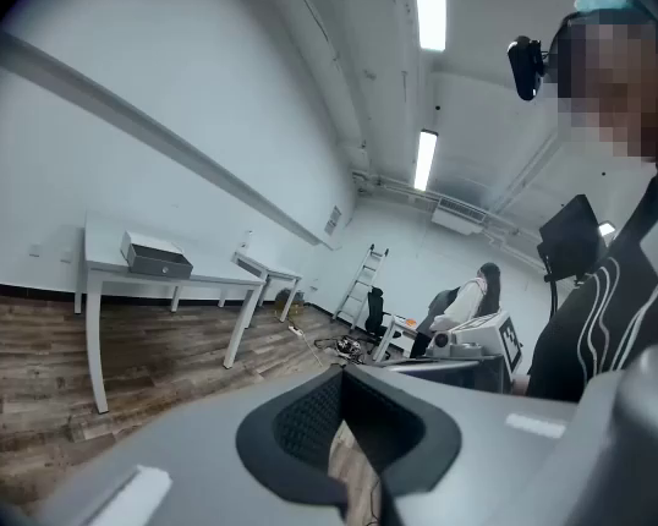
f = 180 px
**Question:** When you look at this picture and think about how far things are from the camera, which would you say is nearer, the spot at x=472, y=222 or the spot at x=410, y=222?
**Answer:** The spot at x=472, y=222.

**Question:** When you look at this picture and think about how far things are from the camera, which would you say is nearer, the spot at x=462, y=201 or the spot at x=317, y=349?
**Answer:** The spot at x=317, y=349.

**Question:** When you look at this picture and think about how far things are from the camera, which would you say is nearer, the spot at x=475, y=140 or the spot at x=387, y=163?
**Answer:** The spot at x=475, y=140.

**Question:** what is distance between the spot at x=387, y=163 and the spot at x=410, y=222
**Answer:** About 145 cm.

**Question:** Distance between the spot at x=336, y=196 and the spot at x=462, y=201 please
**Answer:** About 236 cm.

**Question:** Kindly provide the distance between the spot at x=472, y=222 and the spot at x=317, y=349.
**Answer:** About 348 cm.

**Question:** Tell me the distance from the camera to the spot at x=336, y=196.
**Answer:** About 355 cm.

